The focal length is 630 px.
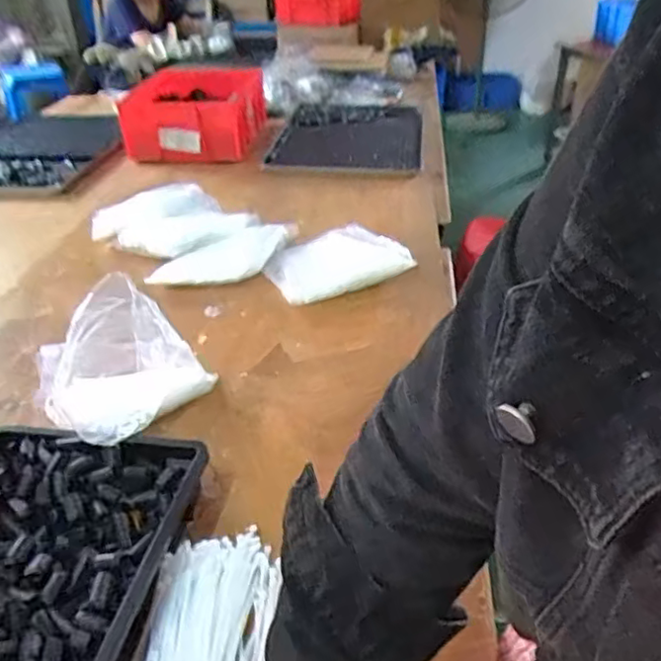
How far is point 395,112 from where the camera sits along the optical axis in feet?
7.068

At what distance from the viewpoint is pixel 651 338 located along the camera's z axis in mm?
184

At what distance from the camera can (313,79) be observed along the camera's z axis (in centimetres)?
225.7

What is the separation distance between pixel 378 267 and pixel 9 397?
1.899ft

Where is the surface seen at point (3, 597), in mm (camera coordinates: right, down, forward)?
(-266, 218, 536)

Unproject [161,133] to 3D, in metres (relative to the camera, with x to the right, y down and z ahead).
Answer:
(-0.397, -0.465, 1.518)

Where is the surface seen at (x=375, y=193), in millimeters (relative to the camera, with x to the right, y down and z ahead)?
(110, -330, 1508)

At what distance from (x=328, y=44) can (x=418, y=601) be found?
8.656ft

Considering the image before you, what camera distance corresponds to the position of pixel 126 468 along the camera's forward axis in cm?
66.3

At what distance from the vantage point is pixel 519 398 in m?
0.215

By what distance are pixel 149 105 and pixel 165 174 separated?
0.166m

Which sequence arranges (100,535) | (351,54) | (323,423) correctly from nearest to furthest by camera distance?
1. (100,535)
2. (323,423)
3. (351,54)

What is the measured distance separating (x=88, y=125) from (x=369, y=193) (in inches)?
42.08

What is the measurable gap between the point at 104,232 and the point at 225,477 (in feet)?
2.246

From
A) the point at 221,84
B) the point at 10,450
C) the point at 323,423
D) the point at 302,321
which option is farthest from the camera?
the point at 221,84

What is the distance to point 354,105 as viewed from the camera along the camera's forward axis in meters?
2.120

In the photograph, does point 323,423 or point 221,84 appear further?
point 221,84

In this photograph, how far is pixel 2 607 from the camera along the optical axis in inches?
20.71

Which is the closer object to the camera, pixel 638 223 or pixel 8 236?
pixel 638 223

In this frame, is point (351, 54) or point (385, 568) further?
point (351, 54)

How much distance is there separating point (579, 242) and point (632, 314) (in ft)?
0.089

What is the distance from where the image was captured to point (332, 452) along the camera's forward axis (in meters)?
0.742

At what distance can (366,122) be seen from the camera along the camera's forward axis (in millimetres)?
2059
